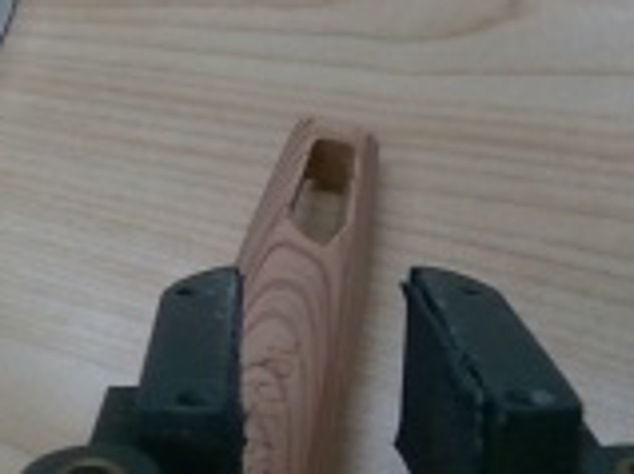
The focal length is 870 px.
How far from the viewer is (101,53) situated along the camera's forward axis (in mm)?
193

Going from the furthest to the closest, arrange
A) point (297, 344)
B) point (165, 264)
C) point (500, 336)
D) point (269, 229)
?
1. point (165, 264)
2. point (269, 229)
3. point (297, 344)
4. point (500, 336)

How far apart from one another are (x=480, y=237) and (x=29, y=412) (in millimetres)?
86

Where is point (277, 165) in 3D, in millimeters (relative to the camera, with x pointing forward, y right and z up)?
(160, -8, 13)

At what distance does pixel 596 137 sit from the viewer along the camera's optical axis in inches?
6.30

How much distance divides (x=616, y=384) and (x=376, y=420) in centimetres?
3.8

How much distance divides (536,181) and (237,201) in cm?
5.5

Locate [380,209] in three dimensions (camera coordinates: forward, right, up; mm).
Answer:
(160, 11, 5)

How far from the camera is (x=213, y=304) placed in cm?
9.3

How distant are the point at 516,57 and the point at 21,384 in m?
0.112

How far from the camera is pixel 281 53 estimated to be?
0.183m

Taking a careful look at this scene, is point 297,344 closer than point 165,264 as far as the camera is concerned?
Yes

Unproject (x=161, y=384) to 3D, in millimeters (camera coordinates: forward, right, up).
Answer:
(77, -14, -13)

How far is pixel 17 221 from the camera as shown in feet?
0.570

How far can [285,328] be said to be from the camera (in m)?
0.121

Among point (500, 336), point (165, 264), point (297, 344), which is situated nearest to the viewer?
point (500, 336)

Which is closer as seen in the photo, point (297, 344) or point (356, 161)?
point (297, 344)

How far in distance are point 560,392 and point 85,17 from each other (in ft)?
0.519

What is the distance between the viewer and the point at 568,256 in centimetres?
14.9

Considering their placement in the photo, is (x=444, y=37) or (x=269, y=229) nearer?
(x=269, y=229)

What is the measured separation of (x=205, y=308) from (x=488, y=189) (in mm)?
80

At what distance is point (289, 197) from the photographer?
15.0cm

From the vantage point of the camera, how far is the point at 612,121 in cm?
16.1
